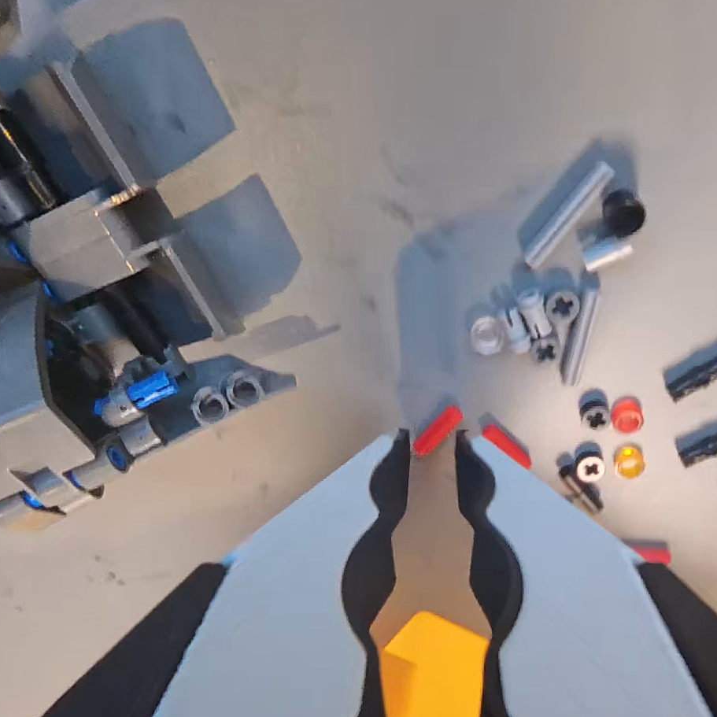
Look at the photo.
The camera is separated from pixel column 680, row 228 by 13.5 cm.
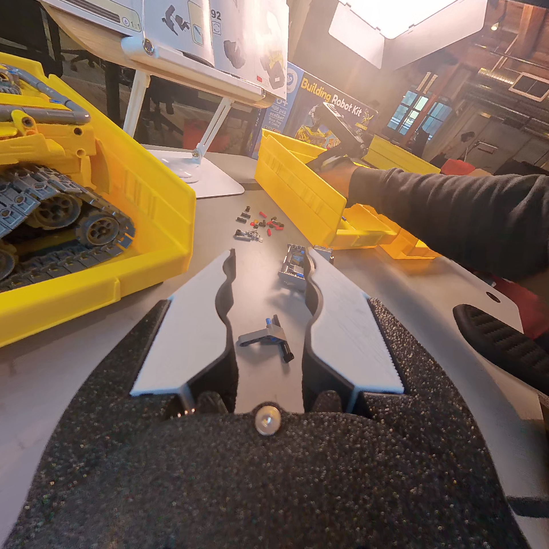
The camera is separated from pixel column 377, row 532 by 3.8 cm.
